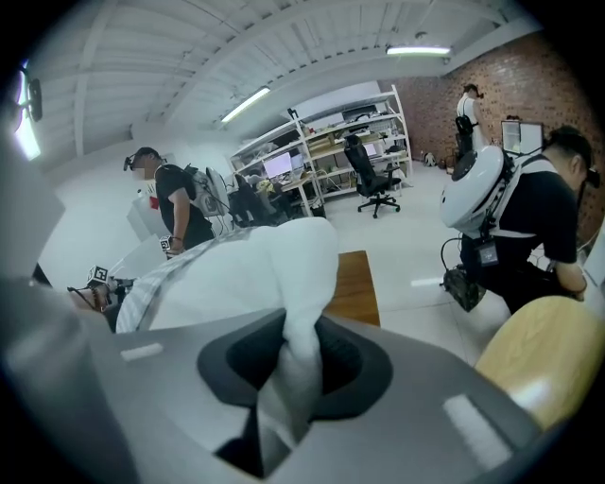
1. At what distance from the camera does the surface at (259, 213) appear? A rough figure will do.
~208 centimetres
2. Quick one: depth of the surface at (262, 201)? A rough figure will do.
~206 centimetres
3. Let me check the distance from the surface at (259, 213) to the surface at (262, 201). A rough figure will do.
~18 centimetres
